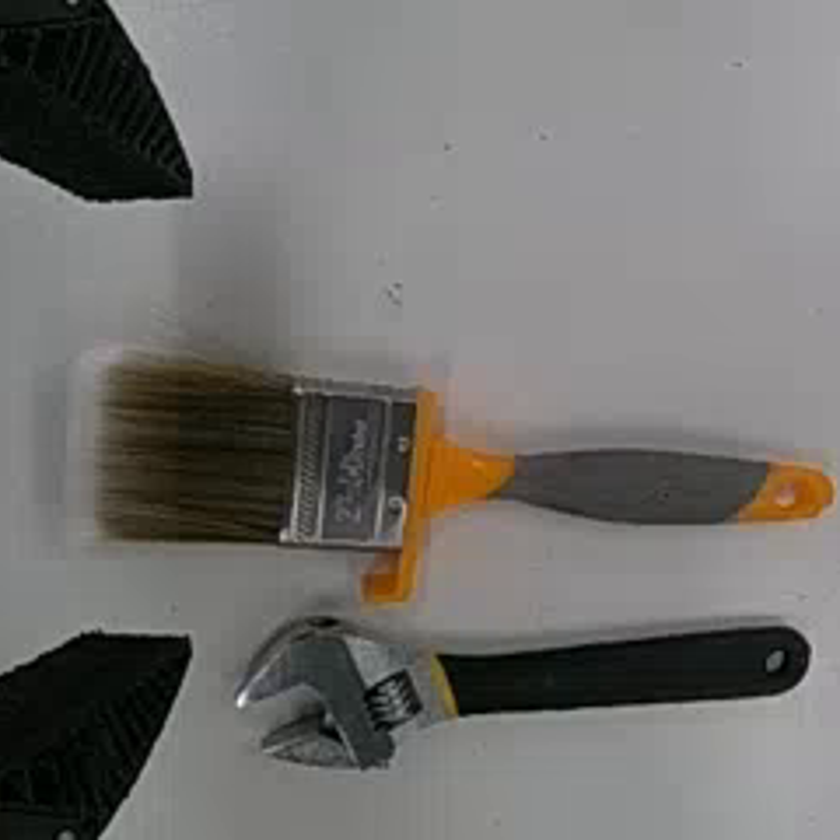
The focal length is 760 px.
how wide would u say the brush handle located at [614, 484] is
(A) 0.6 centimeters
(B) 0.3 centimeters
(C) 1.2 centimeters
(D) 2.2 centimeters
D
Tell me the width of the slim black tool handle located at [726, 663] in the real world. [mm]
22 millimeters
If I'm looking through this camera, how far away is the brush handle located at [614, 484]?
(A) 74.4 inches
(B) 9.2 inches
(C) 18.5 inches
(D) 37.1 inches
B
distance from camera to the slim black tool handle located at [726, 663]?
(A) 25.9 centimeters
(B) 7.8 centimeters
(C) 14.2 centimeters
A
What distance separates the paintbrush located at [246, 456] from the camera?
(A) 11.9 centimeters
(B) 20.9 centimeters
B
